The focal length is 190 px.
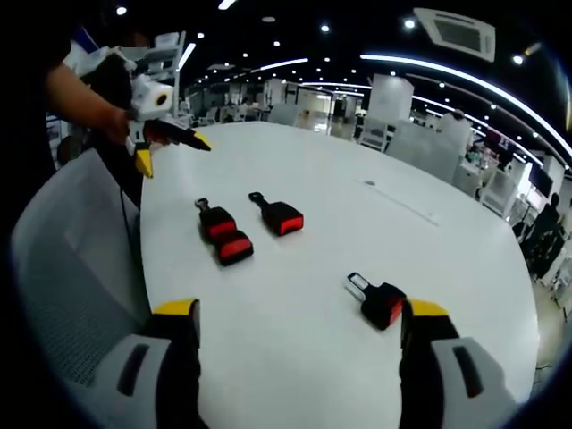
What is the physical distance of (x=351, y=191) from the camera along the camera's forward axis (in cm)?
48.9

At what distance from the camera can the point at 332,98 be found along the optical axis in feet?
16.766

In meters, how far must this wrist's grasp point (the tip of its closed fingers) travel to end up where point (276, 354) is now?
0.084

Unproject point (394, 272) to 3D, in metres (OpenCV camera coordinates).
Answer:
(0.166, 0.086, 0.264)

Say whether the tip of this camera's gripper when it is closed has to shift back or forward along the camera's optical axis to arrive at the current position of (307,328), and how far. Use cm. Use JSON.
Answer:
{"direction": "forward", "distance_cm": 6.0}

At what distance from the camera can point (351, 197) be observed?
463 mm

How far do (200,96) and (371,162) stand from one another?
20.581 ft

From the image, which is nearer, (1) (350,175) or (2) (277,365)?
(2) (277,365)

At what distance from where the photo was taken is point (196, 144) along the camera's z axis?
11.25 inches

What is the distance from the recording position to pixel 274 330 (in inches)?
7.07

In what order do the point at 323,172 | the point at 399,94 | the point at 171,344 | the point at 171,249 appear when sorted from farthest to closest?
the point at 399,94 → the point at 323,172 → the point at 171,249 → the point at 171,344

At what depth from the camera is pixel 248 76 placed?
488.9cm

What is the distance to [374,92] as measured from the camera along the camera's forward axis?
3823 millimetres

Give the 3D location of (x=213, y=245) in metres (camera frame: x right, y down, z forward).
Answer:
(-0.123, 0.041, 0.277)

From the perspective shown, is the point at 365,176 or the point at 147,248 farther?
the point at 365,176

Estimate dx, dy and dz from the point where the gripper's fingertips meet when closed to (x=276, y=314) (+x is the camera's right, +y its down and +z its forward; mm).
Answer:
(-21, 47, 71)

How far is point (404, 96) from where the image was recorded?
134.02 inches

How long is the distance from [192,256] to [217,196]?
7.41 inches

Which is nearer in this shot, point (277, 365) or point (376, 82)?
point (277, 365)

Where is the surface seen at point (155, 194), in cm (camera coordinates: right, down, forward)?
(-34.7, -6.3, 39.0)

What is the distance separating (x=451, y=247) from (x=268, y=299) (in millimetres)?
442

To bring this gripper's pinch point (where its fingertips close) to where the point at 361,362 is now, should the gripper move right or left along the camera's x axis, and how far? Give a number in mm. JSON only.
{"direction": "right", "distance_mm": 71}

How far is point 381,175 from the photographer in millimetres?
638

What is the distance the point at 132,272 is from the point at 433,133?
4.542 feet

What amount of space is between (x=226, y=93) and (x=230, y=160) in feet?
20.157

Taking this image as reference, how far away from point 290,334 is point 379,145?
3.047 metres

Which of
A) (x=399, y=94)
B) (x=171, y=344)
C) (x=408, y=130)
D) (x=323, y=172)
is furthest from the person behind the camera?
(x=399, y=94)
